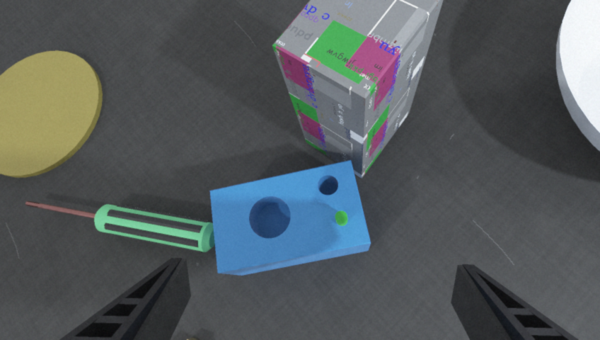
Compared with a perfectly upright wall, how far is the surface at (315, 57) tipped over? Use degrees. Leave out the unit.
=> 90
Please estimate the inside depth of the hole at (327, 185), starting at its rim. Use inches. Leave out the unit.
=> 0.5
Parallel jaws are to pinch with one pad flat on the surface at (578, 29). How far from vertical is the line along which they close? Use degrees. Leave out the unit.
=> 54
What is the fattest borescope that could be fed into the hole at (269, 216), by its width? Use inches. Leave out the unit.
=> 0.8
